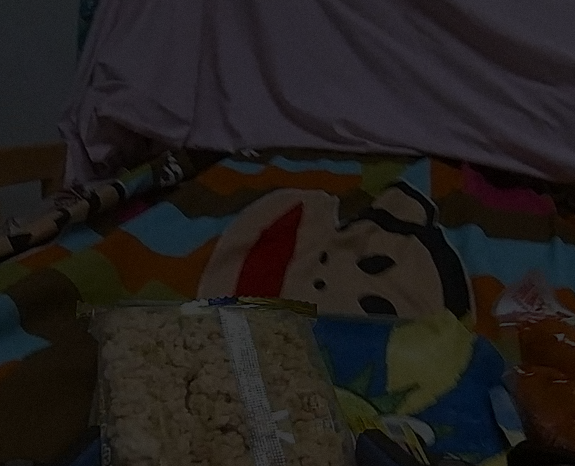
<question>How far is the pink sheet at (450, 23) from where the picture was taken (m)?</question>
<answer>Close to 0.818 m.</answer>
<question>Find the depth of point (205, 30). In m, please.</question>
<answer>Point (205, 30) sits about 0.985 m away.</answer>
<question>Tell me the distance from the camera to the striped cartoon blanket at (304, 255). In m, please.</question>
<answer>Estimated at 0.623 m.</answer>
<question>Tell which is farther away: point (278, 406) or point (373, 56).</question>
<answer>Point (373, 56) is more distant.</answer>
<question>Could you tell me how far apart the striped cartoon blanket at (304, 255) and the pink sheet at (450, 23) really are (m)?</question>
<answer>0.493 m or so.</answer>
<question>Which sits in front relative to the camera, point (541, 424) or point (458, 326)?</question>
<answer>It's point (541, 424).</answer>
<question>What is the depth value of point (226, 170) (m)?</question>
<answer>I'd estimate 0.791 m.</answer>
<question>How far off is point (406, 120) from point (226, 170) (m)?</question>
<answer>They're about 0.293 m apart.</answer>
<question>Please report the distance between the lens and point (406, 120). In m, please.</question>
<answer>Estimated at 0.829 m.</answer>
